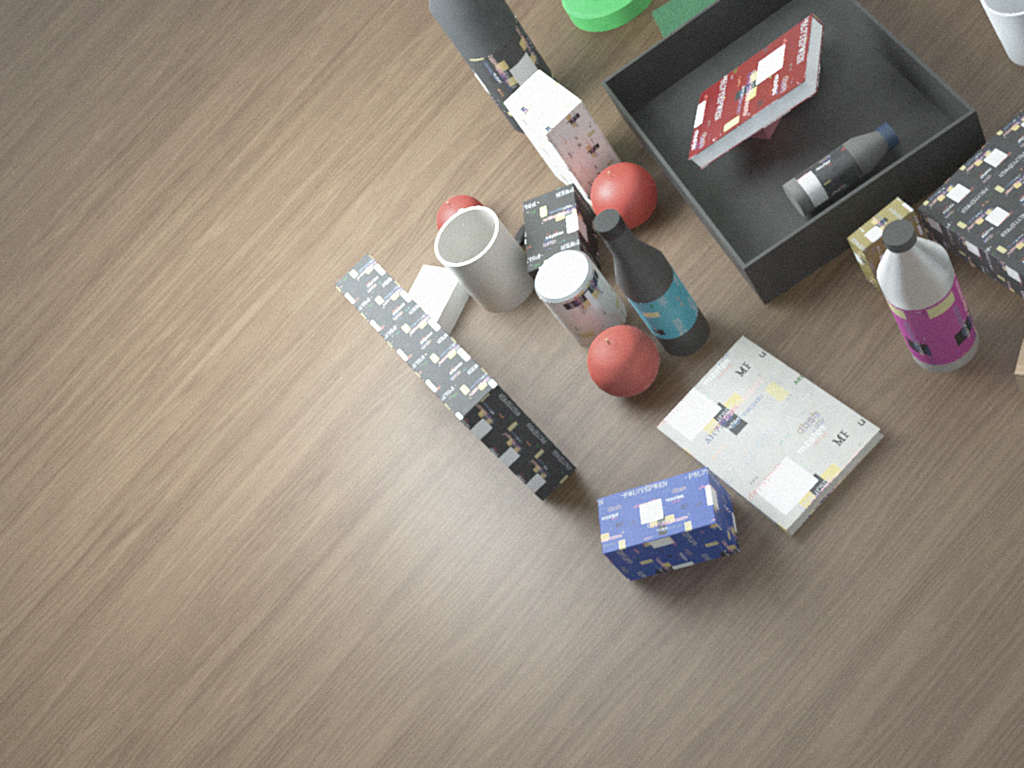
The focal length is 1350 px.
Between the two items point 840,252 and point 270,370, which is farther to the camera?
point 270,370

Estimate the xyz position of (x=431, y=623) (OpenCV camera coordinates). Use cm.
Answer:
(-9.2, 27.4, 154.9)

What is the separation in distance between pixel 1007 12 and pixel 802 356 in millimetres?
472

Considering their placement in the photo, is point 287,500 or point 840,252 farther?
point 287,500

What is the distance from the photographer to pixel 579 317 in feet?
5.20

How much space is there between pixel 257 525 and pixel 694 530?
64.6 cm

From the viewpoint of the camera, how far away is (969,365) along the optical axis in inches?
55.01

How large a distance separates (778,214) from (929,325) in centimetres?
32.3

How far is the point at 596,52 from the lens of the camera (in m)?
1.91

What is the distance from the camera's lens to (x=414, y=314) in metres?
1.53

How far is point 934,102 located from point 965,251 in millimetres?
232

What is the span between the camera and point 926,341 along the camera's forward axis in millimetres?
1362

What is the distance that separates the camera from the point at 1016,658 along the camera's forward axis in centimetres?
122.8

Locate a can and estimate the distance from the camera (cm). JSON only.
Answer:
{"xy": [579, 296], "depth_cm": 155.7}

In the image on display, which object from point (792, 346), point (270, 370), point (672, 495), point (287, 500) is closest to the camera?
point (672, 495)

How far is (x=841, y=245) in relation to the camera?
1.53m

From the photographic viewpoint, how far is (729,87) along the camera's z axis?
165.4cm

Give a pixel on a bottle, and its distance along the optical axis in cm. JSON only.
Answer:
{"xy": [839, 169], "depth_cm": 155.2}

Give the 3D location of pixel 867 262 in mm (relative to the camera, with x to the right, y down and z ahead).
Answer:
(381, -130, 1450)
